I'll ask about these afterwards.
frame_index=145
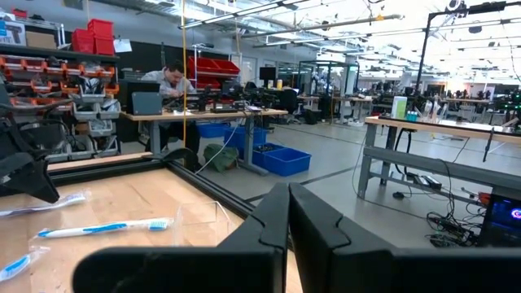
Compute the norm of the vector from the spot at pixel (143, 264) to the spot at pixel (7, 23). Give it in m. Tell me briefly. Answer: Approximately 2.51 metres.
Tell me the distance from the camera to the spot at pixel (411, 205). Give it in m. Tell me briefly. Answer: The camera is 2.55 metres from the spot at pixel (411, 205).
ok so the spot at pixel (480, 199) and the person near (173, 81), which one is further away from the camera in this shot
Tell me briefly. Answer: The person near (173, 81) is the more distant one.
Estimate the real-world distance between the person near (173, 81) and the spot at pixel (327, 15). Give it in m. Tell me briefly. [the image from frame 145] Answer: Roughly 3.86 metres in a straight line.
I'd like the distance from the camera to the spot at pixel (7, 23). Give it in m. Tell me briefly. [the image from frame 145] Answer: It's 1.73 metres away.
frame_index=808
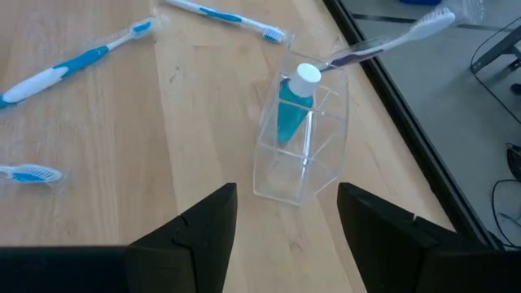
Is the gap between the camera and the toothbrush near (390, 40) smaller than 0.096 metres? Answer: no
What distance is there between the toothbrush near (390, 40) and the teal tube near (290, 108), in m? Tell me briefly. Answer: Best guess: 0.11 metres.
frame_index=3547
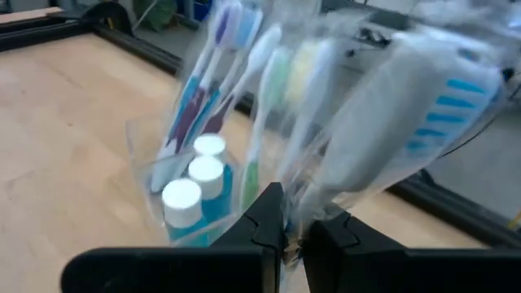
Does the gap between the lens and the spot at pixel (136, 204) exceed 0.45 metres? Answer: no
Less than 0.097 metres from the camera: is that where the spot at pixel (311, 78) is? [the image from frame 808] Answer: no
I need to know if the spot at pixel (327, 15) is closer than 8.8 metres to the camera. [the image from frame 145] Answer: yes
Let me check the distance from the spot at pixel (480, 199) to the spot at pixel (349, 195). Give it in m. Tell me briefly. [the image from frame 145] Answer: roughly 1.05 metres
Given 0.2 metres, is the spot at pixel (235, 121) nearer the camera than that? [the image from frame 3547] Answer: no
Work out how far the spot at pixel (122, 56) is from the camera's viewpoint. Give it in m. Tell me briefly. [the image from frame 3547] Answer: About 0.47 metres.
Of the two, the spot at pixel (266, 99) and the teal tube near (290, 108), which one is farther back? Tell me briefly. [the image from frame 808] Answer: The spot at pixel (266, 99) lies farther out.
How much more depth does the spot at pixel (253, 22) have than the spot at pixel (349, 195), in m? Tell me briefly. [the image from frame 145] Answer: The spot at pixel (253, 22) is farther by 2.40 metres.
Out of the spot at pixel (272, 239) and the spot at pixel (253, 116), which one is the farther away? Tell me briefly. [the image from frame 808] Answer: My answer is the spot at pixel (253, 116).
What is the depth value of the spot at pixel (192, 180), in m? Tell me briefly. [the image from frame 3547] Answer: Around 0.17 metres.
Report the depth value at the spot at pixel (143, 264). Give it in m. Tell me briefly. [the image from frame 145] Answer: I'd say 0.03 metres.
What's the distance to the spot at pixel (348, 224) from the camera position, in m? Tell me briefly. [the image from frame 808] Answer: About 0.10 metres.
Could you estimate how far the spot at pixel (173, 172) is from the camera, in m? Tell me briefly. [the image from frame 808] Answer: Close to 0.25 metres.
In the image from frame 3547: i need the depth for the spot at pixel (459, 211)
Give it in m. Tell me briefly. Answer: 0.27 metres, roughly.
